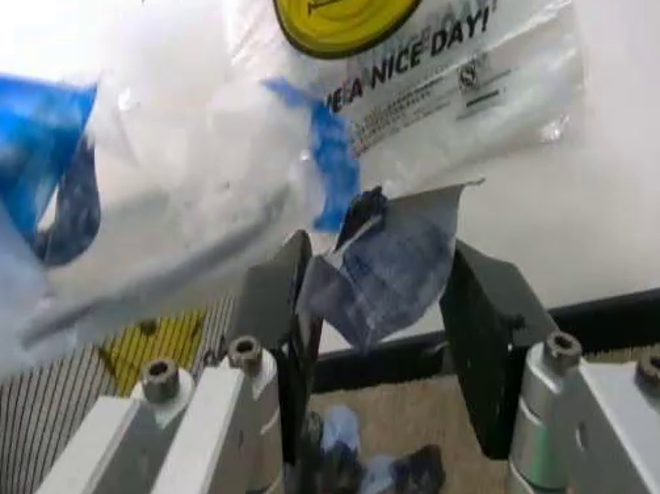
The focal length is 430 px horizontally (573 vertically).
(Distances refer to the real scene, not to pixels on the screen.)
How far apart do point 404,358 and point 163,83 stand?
395 mm

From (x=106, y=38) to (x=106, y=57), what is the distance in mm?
17

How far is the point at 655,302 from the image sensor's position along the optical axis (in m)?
0.440

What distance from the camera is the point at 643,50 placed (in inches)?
14.47

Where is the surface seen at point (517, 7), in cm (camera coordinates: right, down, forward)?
(16.5, -15.8, 37.8)

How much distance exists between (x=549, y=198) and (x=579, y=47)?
0.110 m

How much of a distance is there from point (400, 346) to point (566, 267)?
20.3cm

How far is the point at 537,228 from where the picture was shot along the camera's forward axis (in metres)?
0.450

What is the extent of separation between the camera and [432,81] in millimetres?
416

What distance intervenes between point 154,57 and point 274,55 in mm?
172

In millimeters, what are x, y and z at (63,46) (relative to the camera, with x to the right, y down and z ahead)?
(-335, -189, 531)

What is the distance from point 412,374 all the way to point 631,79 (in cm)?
33.6

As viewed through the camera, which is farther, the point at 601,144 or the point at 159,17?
the point at 159,17

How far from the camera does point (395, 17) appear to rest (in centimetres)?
39.7

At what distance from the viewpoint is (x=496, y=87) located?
40.7 cm

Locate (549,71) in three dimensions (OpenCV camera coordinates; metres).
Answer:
(0.200, -0.120, 0.391)

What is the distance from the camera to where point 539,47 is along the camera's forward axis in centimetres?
38.5

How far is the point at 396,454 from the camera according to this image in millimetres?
498

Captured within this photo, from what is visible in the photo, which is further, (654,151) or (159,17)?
(159,17)

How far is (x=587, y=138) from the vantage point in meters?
0.405

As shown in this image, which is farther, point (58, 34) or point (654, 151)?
point (58, 34)
